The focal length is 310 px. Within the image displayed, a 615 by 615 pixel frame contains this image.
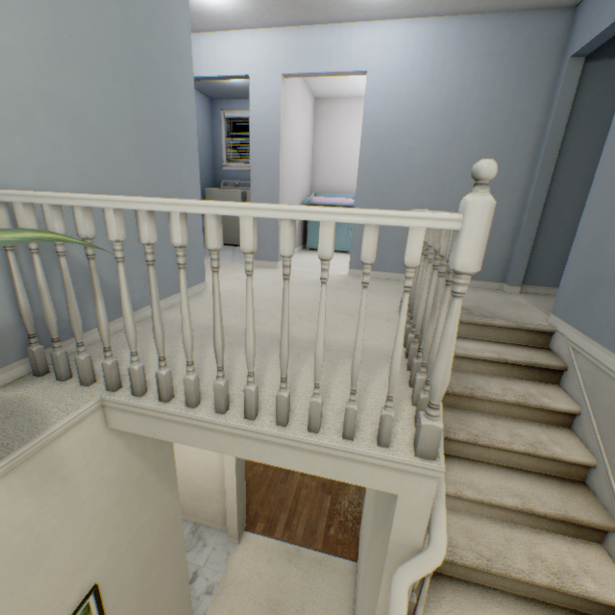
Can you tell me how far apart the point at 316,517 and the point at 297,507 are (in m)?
0.26

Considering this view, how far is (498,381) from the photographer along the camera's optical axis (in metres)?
2.24

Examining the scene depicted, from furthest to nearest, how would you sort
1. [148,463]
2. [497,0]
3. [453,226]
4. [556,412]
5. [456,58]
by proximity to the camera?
[456,58]
[497,0]
[556,412]
[148,463]
[453,226]

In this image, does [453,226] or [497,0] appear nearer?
[453,226]

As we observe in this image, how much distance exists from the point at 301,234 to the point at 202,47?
2.79 metres

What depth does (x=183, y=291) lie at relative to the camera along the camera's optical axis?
3.67 feet

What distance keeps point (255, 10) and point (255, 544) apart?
17.5ft

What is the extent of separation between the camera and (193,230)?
259 centimetres

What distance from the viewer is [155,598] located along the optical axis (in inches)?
74.9

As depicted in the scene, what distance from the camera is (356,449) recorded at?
109 centimetres

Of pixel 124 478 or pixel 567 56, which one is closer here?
pixel 124 478

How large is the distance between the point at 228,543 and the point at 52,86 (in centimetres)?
402

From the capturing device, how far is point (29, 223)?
3.86 ft

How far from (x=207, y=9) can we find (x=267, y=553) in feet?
17.8

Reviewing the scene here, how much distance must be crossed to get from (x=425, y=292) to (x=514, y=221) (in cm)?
247

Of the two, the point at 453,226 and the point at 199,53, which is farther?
the point at 199,53

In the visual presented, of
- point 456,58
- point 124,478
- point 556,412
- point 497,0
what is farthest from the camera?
point 456,58

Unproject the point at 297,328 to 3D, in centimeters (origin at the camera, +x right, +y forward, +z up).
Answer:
(-7, 212, -14)

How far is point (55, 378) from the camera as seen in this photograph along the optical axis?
142 cm

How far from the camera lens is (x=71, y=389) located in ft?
4.41

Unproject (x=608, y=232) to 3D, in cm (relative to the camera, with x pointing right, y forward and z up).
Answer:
(190, 193, 47)

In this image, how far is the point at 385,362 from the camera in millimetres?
1710

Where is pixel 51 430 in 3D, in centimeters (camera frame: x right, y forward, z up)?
(-93, 112, -44)
